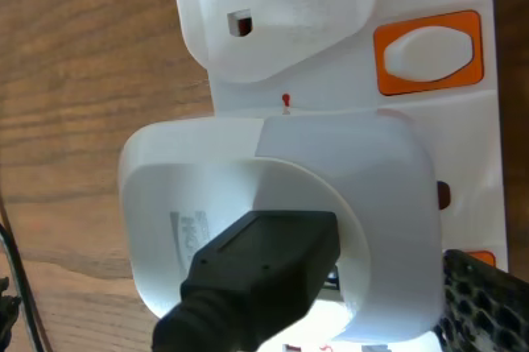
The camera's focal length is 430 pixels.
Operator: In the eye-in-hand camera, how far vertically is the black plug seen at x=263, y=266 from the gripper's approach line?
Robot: 3.4 cm up in the tool frame.
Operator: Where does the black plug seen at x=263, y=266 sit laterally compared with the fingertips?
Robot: 0.8 cm right, roughly.
